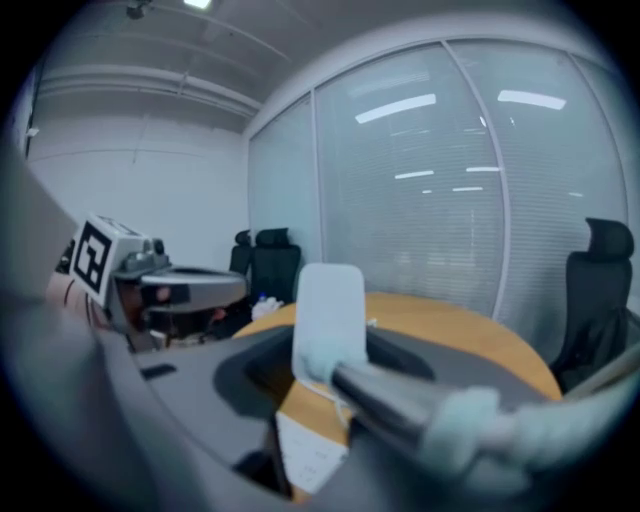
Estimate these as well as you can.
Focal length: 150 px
Operator: Work out how far pixel (312,180) is from the camera's viewpoint.
A. 107.4 centimetres
B. 61.5 centimetres
C. 35.2 centimetres
Robot: A. 107.4 centimetres
Operator: Can you tell me which is farther away, pixel (289,300) or pixel (323,159)?
A. pixel (323,159)
B. pixel (289,300)
Robot: B. pixel (289,300)
Operator: How far is pixel (365,184) from where the picture was taken?
A. 83.8 centimetres
B. 331.9 centimetres
C. 42.1 centimetres
D. 166.7 centimetres
Robot: A. 83.8 centimetres
Operator: Looking at this photo, what's the depth of pixel (260,213)?
A. 284.7 centimetres
B. 84.1 centimetres
C. 154.7 centimetres
D. 45.7 centimetres
Robot: C. 154.7 centimetres
